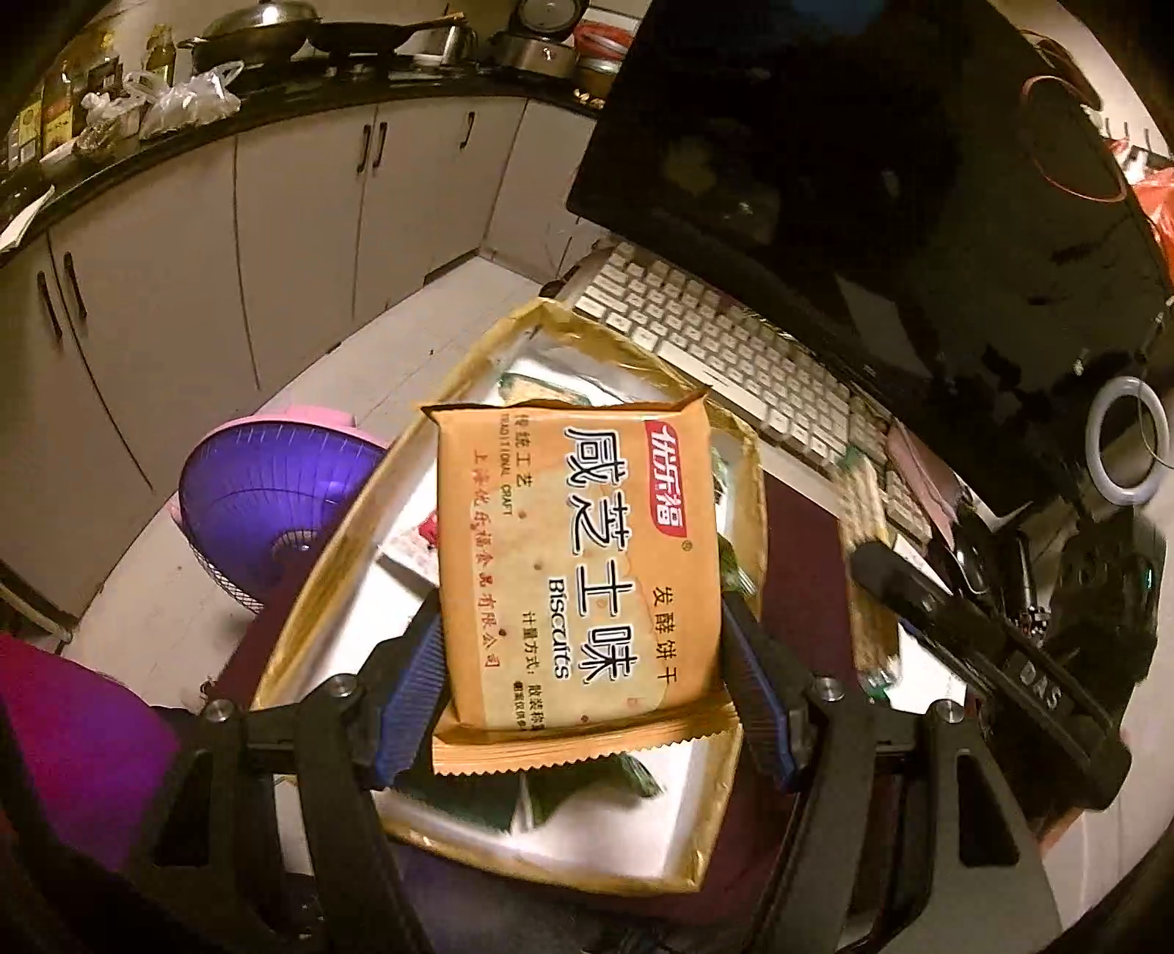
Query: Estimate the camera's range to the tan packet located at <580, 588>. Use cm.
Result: 9.5
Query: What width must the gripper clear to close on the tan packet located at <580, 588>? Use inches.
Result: 2.4
